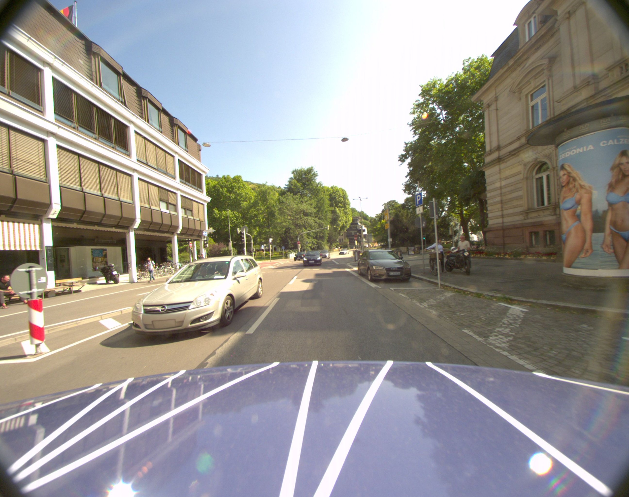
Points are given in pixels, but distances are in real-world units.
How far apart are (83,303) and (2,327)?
3008 mm

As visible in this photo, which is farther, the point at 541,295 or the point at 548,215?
the point at 548,215

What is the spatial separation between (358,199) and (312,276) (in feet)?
128

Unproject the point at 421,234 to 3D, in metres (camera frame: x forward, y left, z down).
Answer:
(44.67, -21.47, -3.26)

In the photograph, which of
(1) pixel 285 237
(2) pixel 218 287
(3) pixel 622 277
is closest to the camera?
(2) pixel 218 287

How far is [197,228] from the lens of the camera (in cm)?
2231

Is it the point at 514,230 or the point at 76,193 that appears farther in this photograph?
the point at 514,230

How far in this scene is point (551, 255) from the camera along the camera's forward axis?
437 inches

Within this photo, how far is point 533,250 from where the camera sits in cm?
1301

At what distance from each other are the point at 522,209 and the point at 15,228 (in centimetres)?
2585

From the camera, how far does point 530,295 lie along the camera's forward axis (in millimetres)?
6082

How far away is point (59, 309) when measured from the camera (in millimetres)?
8132

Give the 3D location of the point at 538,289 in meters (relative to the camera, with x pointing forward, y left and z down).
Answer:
(6.52, -6.58, 1.13)

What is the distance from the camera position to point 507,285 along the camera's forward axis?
7.37m

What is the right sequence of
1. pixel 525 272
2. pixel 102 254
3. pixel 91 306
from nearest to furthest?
pixel 91 306, pixel 525 272, pixel 102 254

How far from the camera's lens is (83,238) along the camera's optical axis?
1446 cm

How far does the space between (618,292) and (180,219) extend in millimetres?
24068

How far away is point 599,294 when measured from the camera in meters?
5.37

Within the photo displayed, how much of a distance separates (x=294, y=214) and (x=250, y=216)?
28.3 meters

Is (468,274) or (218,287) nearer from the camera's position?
(218,287)

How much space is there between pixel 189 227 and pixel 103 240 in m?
6.22

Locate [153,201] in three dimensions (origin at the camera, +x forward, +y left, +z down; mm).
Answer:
(16716, 12301, -3741)

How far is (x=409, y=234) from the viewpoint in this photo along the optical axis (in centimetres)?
4529
